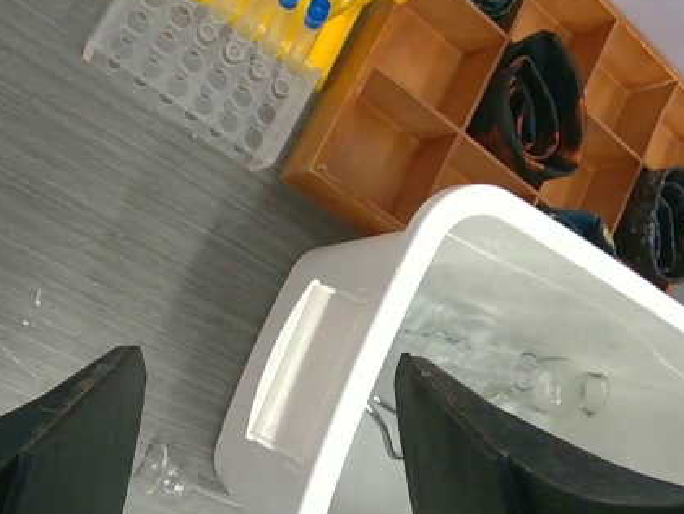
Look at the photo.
Prompt: I need to know if the point at (382, 80) is closer than 0.89 m to the camera.
Response: yes

Prompt: From where the camera sits, does the point at (283, 422) lie nearer than the point at (238, 18)?
Response: yes

Prompt: Give me the range from the camera to the point at (364, 490).
Response: 0.480 m

Prompt: Between the point at (506, 493) and the point at (398, 314), how much farther out is the latter?
Response: 0.204 m

